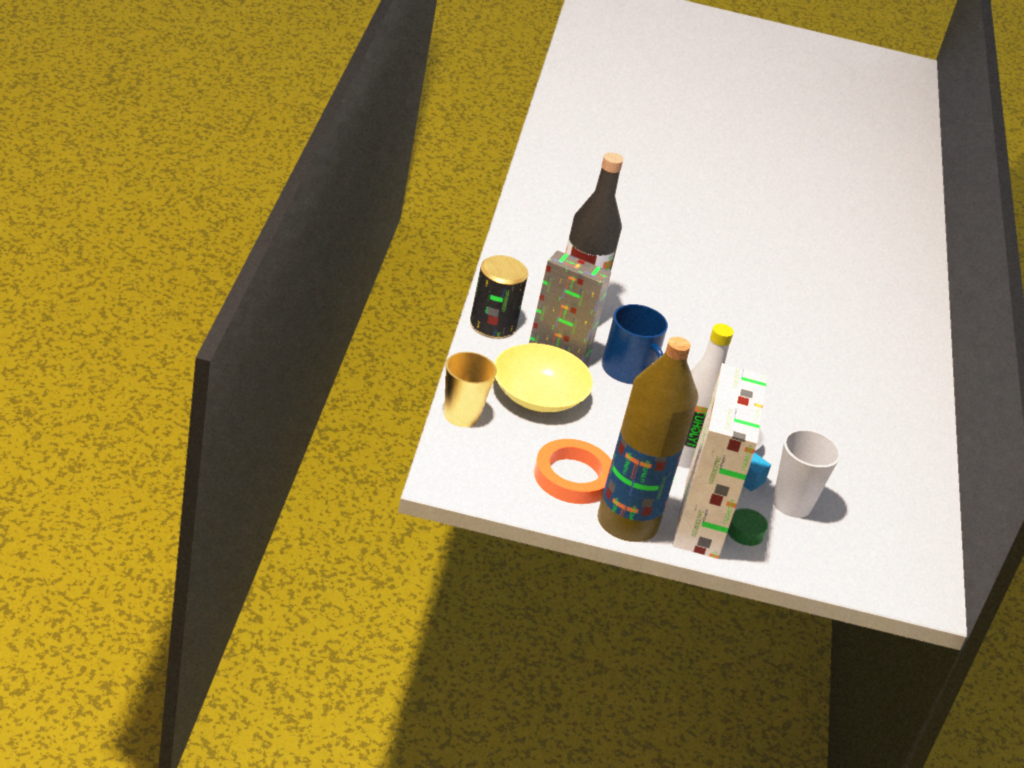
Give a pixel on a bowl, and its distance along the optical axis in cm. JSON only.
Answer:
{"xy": [543, 377], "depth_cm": 277.8}

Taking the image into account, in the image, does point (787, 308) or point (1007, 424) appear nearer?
point (1007, 424)

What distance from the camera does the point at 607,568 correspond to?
11.588 ft

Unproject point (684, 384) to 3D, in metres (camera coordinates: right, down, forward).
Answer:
(0.223, 0.001, 2.387)

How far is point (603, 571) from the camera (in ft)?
11.56

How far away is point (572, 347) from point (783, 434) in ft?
1.13

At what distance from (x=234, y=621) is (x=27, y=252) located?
1184 mm

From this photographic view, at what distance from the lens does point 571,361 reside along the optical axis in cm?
277.5

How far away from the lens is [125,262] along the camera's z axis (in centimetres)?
403.0

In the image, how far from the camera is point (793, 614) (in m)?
3.52

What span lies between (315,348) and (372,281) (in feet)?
2.27

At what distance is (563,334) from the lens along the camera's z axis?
278.5cm

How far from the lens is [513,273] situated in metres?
2.79

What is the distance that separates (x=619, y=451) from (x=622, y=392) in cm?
33.5

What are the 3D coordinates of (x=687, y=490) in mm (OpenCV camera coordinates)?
(242, 147, 2538)

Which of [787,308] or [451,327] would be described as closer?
[787,308]

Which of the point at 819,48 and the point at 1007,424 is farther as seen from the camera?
the point at 819,48

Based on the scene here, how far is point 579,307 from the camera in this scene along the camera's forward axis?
2.75 m
